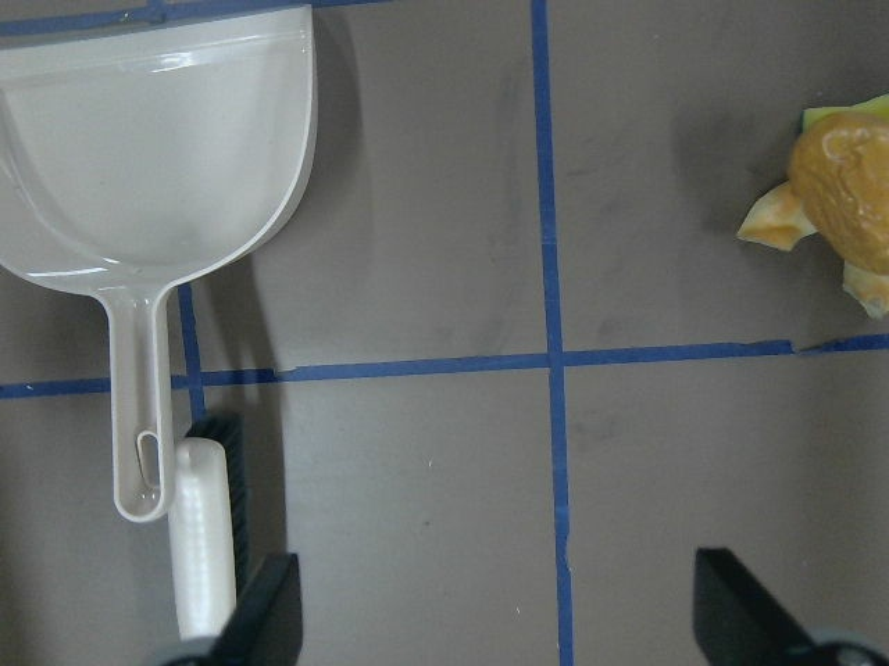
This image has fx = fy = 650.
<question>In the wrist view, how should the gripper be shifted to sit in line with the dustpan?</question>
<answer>It needs 20 centimeters to the left and 15 centimeters up.</answer>
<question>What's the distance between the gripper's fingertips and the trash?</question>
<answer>The fingertips are 29 centimeters from the trash.</answer>
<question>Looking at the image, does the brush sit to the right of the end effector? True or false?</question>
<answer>False.</answer>
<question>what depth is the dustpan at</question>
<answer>The dustpan sits about 42 centimeters away.</answer>
